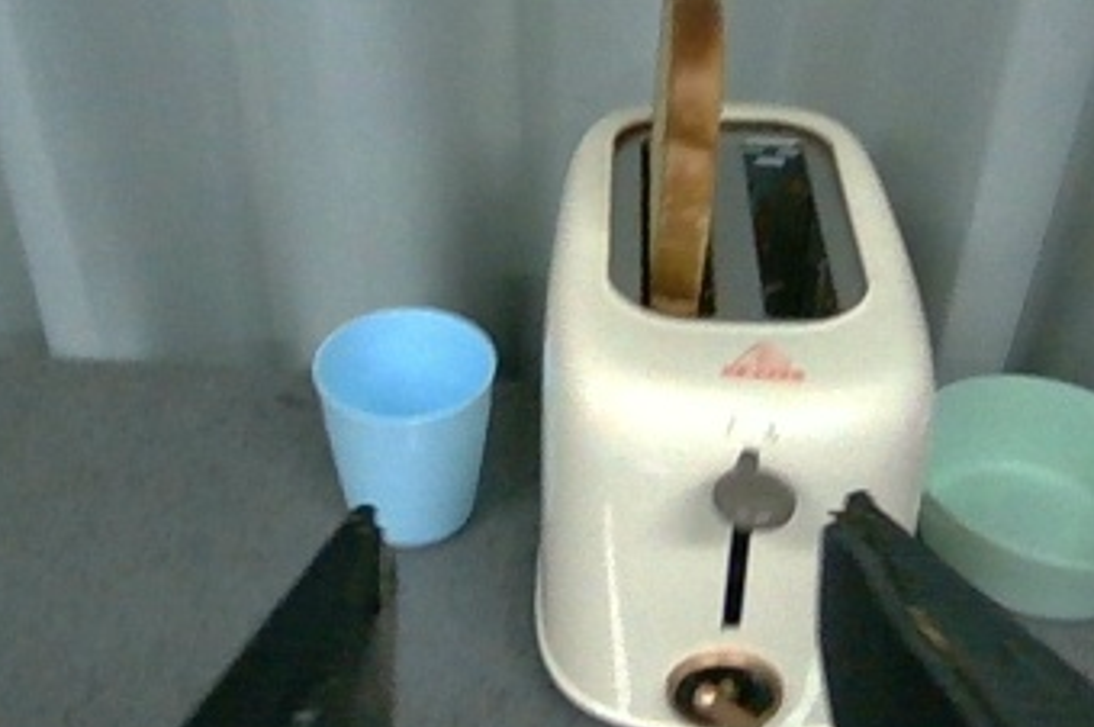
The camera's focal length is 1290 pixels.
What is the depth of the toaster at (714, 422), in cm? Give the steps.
True size: about 12.1 cm
Edges: (544, 414), (926, 432)
Size in the image = sqrt((926 - 544)^2 + (432 - 414)^2) = 382 px
Distance = focal length * true size / size in the image = 1290 * 12.1 / 382 = 40.9 cm
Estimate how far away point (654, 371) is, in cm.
40.1
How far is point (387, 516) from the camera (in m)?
0.550
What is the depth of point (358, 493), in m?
0.552
